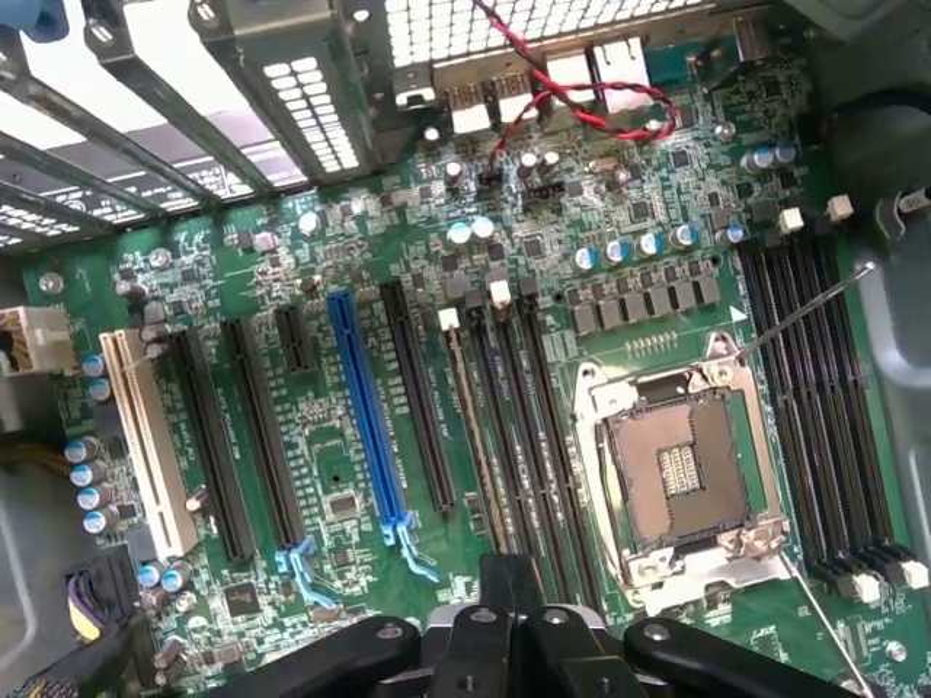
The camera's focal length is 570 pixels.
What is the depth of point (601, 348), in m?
0.233
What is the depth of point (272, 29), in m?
0.116
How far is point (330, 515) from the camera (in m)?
0.228
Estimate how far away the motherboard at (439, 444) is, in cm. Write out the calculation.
Physical size ≈ 32.1 cm
Edges: (84, 520), (868, 354)
Apparent size = √((868 - 84)² + (520 - 354)²) = 801 px
Depth = focal length × physical size / apparent size = 570 × 32.1 / 801 = 22.8 cm
